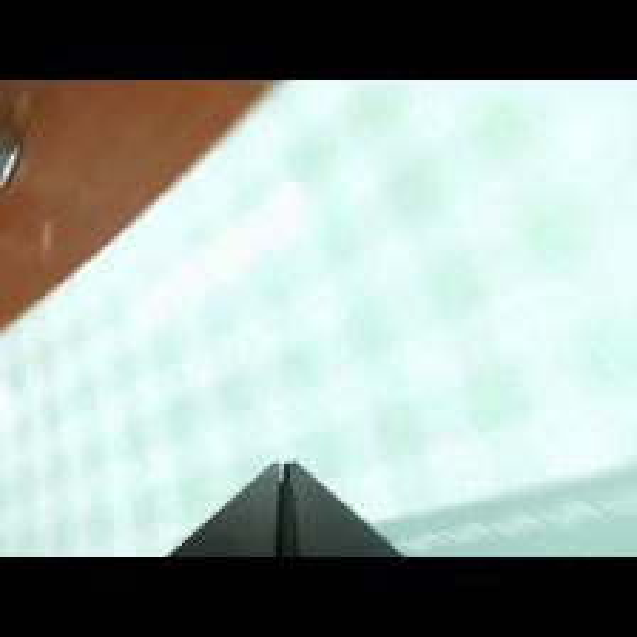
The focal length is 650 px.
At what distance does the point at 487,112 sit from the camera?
1.498 feet

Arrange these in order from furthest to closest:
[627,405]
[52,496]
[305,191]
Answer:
[52,496] → [305,191] → [627,405]

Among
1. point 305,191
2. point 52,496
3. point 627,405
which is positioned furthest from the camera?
point 52,496

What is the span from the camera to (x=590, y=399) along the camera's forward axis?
1.306ft

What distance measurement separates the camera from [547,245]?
423 mm

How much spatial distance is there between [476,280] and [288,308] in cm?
17.0

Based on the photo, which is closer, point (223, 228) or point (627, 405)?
point (627, 405)

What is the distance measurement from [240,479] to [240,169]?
0.953ft

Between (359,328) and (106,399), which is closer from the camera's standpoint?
(359,328)

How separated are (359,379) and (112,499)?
33.7 centimetres

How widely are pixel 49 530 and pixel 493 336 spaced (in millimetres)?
575

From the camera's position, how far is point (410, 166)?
0.495 m

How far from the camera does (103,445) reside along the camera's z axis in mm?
722

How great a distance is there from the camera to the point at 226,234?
0.625 metres

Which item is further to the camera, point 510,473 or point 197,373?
point 197,373

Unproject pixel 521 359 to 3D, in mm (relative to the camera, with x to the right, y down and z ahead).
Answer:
(161, 4, 428)

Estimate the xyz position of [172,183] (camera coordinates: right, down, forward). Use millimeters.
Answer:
(-110, -180, 687)

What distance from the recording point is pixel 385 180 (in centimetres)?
50.9

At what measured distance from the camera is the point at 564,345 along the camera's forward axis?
16.17 inches

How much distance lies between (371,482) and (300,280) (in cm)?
18.1

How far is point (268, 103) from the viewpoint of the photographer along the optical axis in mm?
604

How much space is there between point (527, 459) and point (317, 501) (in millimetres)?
299

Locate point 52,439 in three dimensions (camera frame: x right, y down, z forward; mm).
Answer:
(-272, 104, 793)
